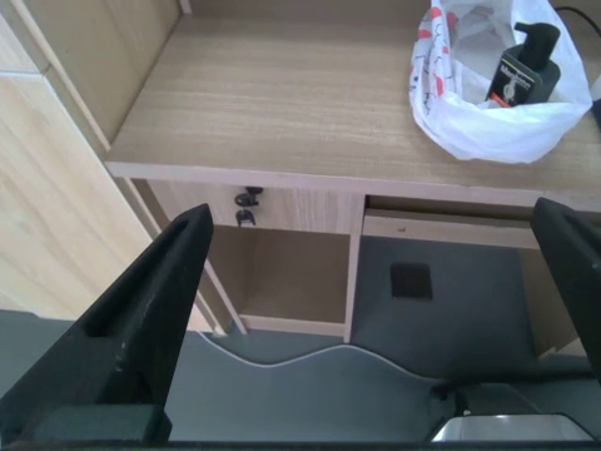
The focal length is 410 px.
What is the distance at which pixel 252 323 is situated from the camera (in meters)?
1.027

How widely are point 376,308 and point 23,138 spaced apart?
860 mm

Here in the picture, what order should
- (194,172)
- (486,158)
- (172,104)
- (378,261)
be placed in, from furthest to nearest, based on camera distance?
(378,261), (172,104), (194,172), (486,158)

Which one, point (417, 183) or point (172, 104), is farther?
point (172, 104)

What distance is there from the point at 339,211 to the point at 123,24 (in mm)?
353

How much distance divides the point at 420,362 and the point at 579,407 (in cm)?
38.3

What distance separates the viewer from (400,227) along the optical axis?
0.565 metres

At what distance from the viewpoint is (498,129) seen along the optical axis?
1.351 ft

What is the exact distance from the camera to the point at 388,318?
108.4cm

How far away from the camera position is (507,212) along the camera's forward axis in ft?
1.733

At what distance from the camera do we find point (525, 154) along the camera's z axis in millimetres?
442

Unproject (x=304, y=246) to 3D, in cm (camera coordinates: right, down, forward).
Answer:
(1.4, 5.4, 107.6)

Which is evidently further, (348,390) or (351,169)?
(348,390)

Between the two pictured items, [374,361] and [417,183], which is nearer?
[417,183]

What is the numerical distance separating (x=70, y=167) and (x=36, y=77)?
13.6 cm

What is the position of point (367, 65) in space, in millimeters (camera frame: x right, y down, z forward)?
(95, -224, 582)

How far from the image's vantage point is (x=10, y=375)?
3.514 ft

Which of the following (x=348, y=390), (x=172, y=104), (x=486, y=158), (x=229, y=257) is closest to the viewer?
(x=486, y=158)

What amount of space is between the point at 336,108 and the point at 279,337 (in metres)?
0.702

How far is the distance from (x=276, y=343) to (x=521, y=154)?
792 mm

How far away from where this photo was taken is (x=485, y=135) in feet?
1.395

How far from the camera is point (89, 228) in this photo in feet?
2.154

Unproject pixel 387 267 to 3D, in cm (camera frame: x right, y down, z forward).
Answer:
(25.1, 12.1, 117.4)
